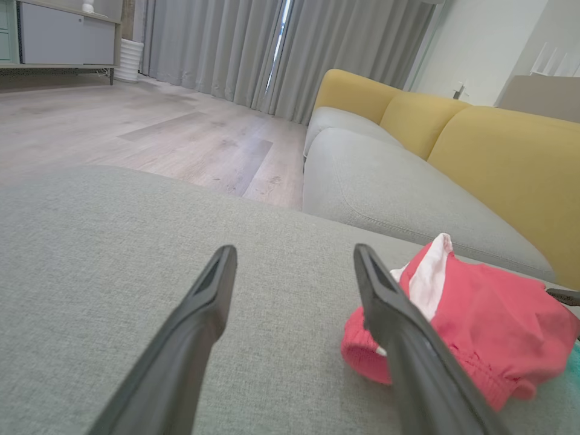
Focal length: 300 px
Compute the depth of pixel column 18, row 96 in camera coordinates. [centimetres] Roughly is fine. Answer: Estimated at 162 cm.
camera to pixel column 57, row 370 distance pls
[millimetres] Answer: Roughly 151 mm.
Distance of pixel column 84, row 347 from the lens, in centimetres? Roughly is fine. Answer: I'd estimate 17 cm.
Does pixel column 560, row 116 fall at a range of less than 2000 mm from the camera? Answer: yes
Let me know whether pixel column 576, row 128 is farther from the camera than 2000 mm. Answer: no
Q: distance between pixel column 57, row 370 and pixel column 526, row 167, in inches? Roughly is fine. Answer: I get 46 in.
